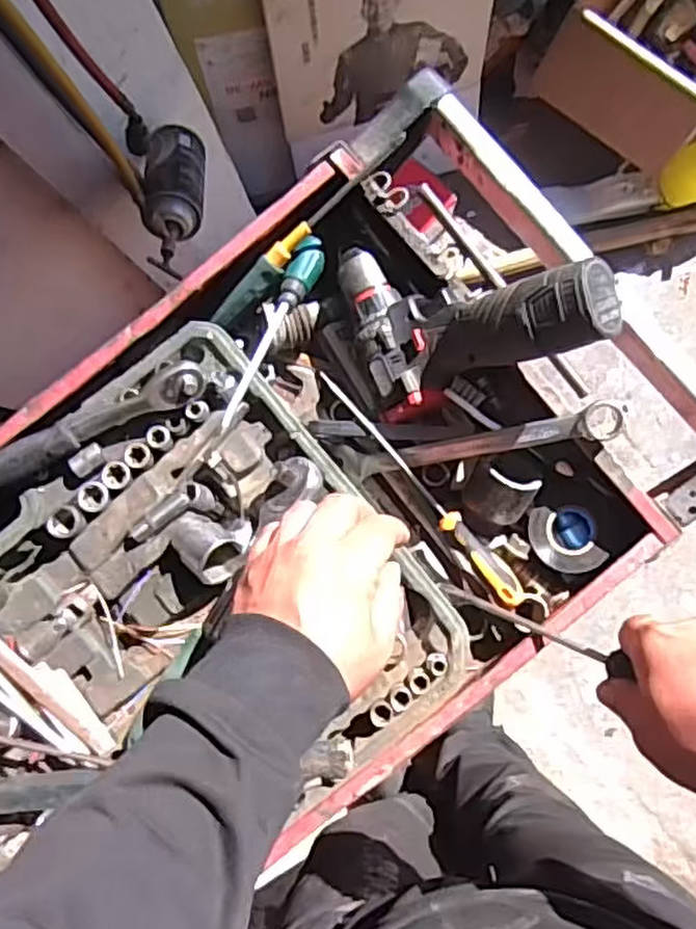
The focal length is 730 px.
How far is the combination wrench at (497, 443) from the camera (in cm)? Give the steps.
Edges: (343, 467), (624, 419)
Actual size across the view ≈ 21.9 cm
Size in the image = √((624 - 343)² + (467 - 419)²) = 285 px
Distance from the camera = focal length × actual size / size in the image = 730 × 21.9 / 285 = 56.1 cm
